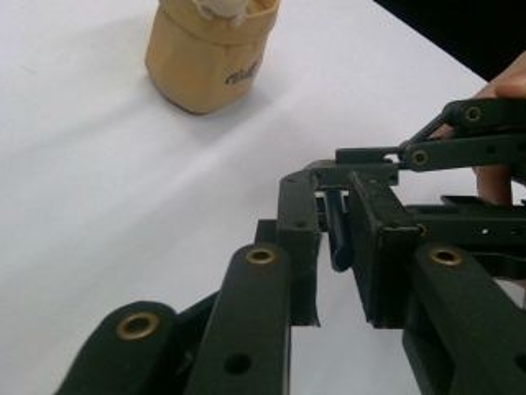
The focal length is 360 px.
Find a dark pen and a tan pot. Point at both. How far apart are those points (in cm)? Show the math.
Dark pen: pixel (337, 236), depth ≈ 9.8 cm
Tan pot: pixel (207, 53), depth ≈ 22.2 cm
Offset across the image ≈ 12.0 cm
Depth offset = 22.2 - 9.8 = 12.4 cm
Total distance = √(offset across the image² + depth offset²) = √(12.0² + 12.4²) = 17.3 cm
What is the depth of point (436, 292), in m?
0.063
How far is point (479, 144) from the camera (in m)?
0.131
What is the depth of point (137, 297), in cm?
18.2
